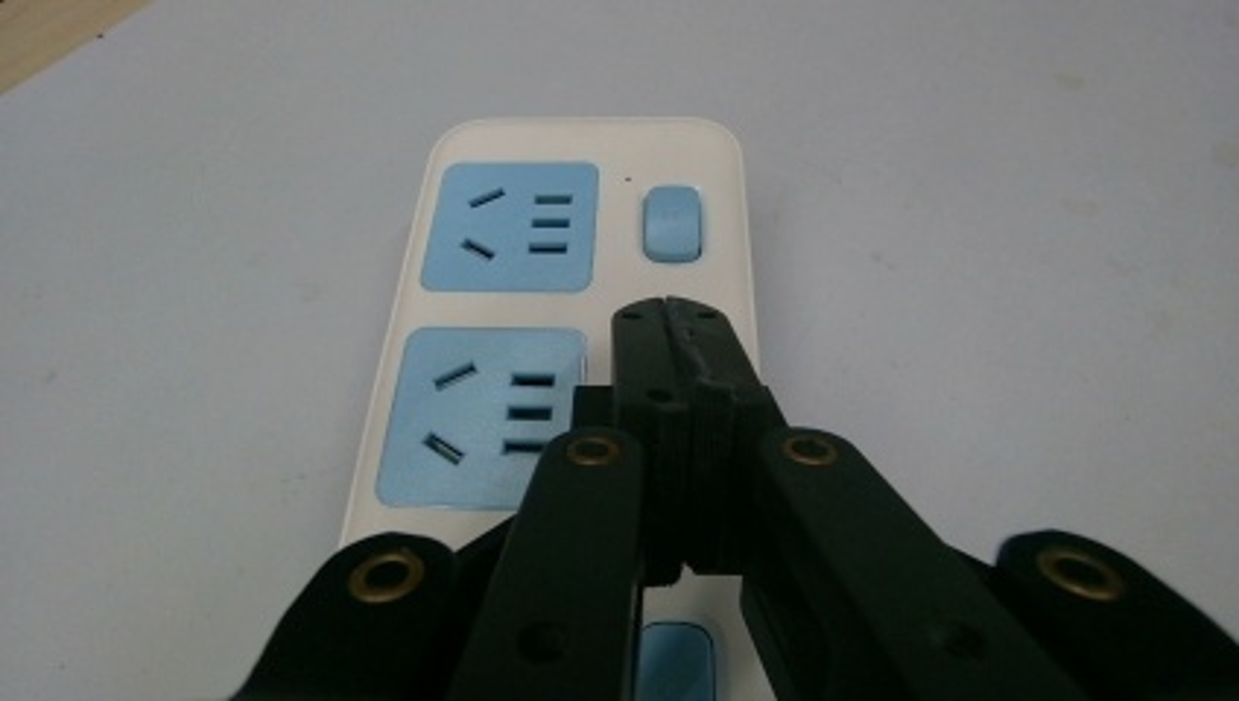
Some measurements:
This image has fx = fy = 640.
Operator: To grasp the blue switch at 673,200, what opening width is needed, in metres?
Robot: The blue switch at 673,200: about 0.011 m.
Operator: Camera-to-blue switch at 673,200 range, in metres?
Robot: About 0.133 m from the camera.
